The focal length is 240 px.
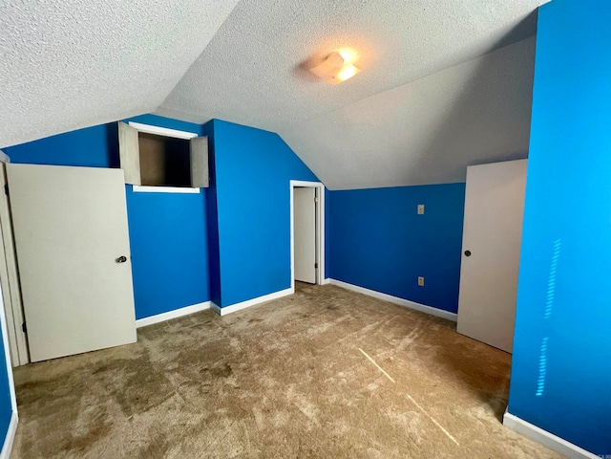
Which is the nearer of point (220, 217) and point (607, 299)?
point (607, 299)

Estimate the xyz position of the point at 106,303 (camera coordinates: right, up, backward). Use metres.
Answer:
(-1.96, -0.73, -2.37)

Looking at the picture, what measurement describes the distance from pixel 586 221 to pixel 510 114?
1.19 m

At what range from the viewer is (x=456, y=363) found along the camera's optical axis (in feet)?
6.94

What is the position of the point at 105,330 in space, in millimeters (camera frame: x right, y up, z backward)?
(-1971, -993, -2375)

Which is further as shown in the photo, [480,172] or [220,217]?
[220,217]

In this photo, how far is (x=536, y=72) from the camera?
1.33m

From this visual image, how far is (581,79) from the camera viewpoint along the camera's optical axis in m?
1.21

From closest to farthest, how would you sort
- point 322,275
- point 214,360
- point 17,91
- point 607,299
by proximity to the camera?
point 17,91 → point 607,299 → point 214,360 → point 322,275

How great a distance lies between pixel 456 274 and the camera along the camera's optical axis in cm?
289

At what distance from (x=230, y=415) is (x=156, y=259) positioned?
201 cm

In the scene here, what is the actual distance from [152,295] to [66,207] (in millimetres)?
1254

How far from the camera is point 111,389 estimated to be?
6.05 ft

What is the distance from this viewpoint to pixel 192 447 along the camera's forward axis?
140 cm

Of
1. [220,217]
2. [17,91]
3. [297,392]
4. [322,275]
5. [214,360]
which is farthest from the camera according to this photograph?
[322,275]

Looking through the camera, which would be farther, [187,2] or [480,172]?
[480,172]

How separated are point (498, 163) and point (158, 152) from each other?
13.3 feet

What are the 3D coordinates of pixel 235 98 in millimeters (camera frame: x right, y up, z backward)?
(-694, 1298, -2383)

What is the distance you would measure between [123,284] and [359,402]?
243 centimetres

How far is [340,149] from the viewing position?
329cm

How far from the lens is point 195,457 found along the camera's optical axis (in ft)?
4.39

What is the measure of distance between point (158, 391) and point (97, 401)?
15.3 inches

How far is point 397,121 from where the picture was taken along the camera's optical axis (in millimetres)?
2514
